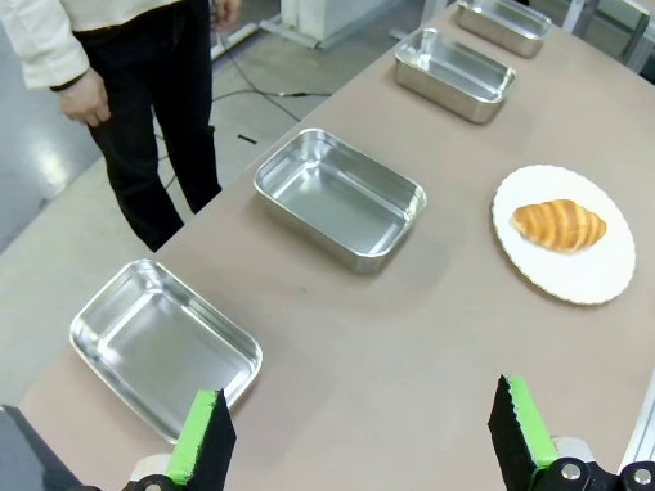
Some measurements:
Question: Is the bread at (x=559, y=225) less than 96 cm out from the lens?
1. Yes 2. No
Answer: 1

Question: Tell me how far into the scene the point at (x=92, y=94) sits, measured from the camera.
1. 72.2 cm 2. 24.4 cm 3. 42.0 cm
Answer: 1

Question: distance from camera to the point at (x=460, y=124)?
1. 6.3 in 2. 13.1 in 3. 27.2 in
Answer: 3

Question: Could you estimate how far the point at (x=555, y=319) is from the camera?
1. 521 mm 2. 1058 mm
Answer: 1

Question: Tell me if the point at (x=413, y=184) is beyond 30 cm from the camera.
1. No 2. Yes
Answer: 2

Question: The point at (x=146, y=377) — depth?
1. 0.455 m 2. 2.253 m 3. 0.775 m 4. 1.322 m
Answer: 1

